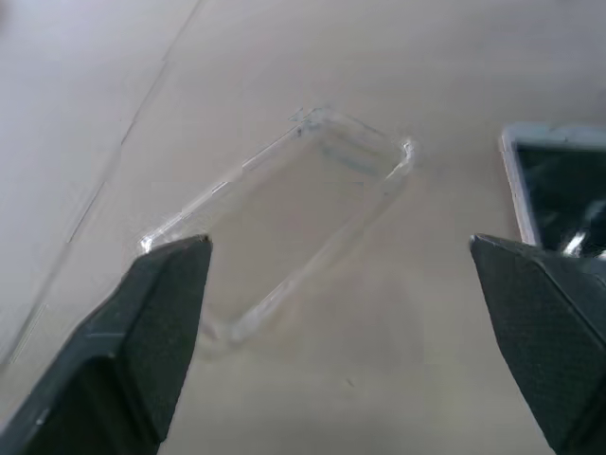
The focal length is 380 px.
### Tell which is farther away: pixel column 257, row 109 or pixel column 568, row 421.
Pixel column 257, row 109, I'd say.

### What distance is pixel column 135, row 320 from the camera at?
Roughly 0.06 m from the viewpoint.

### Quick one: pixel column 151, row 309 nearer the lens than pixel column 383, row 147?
Yes

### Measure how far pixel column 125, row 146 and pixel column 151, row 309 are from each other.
That's roughly 0.16 m.

